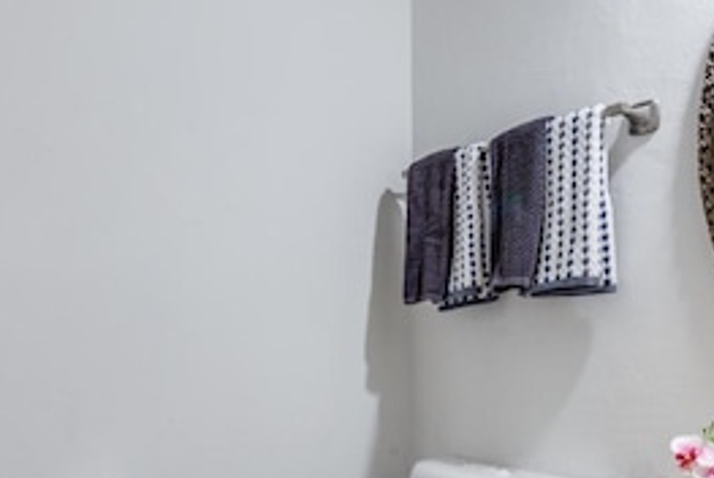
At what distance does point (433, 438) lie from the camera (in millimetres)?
1820

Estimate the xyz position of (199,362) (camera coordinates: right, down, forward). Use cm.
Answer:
(-34, 29, 168)

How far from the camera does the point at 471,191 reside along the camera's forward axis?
5.27ft

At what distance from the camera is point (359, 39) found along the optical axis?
2.00 metres

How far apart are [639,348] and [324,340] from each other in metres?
0.82

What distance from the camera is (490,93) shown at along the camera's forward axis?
69.0 inches

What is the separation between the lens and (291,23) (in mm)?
1910

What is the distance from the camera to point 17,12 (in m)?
1.63

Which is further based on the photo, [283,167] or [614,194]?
[283,167]

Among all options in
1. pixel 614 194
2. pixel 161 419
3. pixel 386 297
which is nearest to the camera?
pixel 614 194

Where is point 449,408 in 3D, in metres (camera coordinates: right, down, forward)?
(0.24, 0.43, 1.77)

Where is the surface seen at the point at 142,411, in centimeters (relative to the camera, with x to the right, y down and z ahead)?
(-45, 38, 160)

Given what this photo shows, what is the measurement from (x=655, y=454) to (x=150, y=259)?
1129mm

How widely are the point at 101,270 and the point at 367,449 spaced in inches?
29.8

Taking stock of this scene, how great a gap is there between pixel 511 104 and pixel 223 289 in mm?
781

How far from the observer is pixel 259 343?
175 centimetres

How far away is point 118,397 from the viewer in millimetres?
1587

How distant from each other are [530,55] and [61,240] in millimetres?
1061

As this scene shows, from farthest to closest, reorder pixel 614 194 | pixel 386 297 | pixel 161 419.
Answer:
pixel 386 297, pixel 161 419, pixel 614 194

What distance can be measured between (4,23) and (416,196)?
0.89 meters

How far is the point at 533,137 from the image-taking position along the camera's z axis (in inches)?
57.7

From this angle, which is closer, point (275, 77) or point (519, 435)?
point (519, 435)
